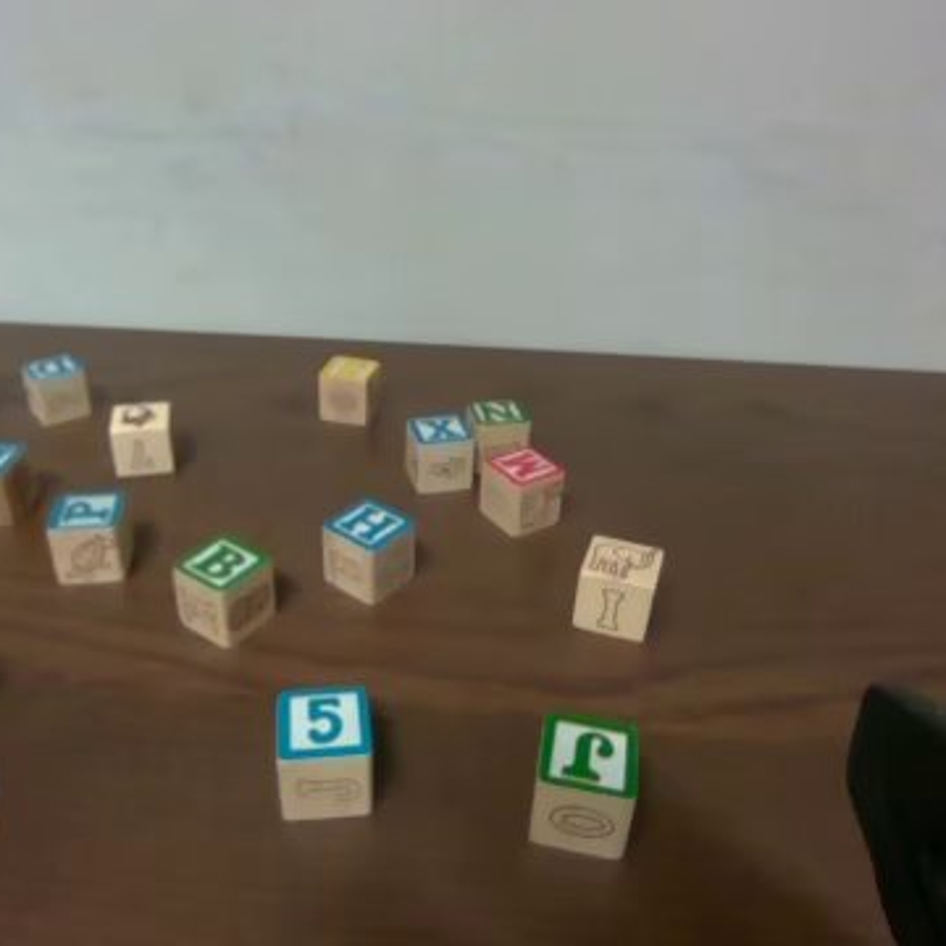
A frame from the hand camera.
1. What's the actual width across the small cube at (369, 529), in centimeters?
3.9 centimeters
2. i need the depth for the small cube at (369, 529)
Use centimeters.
36.7 centimeters
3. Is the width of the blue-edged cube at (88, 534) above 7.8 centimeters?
Nope
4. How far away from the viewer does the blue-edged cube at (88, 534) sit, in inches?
14.4 inches
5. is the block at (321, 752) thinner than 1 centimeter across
Nope
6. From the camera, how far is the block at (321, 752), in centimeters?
26.5 centimeters
